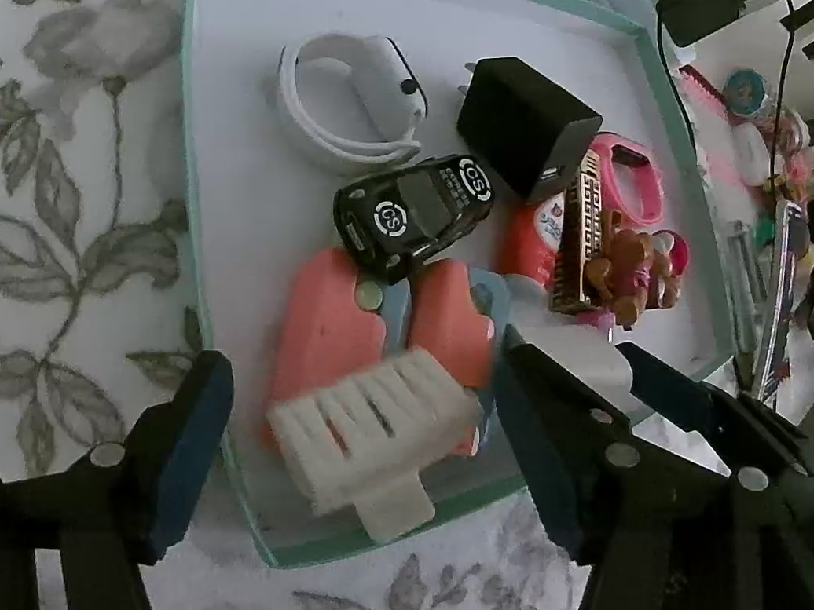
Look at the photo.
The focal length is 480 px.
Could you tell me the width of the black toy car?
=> About 30 mm.
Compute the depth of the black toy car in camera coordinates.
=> About 151 mm.
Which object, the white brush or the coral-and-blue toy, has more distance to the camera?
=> The coral-and-blue toy.
